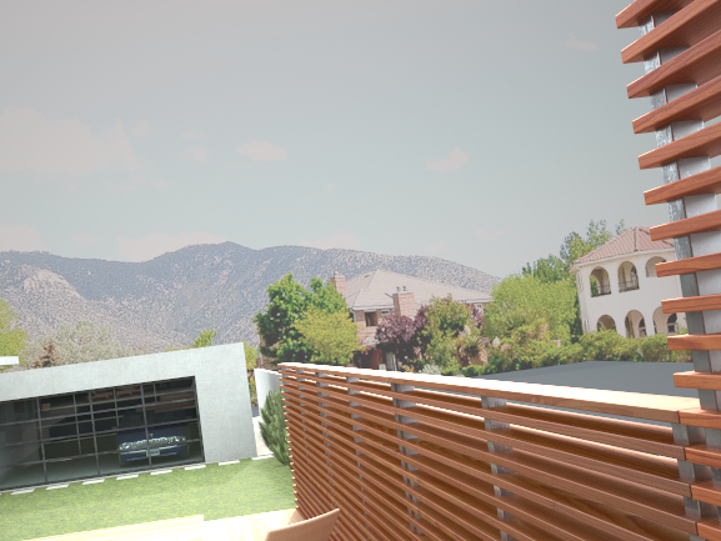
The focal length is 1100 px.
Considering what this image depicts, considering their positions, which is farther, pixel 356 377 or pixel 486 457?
pixel 356 377

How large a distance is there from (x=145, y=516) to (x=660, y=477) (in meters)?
16.8

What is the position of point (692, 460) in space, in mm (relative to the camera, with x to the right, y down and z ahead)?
(753, 431, 2585)

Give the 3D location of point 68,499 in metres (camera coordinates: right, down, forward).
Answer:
(-6.07, 4.75, 22.71)

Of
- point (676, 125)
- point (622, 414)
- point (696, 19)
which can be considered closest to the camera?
point (696, 19)

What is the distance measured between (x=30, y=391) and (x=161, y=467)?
3.65 meters

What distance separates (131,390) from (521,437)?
23.6 m

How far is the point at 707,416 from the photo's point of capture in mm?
2483

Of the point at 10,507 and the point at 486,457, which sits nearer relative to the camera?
the point at 486,457

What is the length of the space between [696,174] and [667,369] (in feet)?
149

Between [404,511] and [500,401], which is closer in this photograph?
[500,401]

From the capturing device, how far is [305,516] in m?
12.5

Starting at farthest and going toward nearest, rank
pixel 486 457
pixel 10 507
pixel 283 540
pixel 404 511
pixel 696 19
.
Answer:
pixel 10 507 → pixel 283 540 → pixel 404 511 → pixel 486 457 → pixel 696 19

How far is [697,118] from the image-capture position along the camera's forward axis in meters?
2.54

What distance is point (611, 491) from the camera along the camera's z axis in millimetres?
3161

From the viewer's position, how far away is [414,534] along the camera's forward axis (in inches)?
240

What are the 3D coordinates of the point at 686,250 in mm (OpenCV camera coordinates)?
(735, -46, 2554)

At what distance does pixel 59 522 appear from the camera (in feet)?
62.9

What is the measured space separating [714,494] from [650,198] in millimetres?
678

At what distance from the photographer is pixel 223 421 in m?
26.8

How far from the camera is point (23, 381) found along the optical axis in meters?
26.1

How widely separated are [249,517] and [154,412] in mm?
14179

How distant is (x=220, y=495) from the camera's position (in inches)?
797
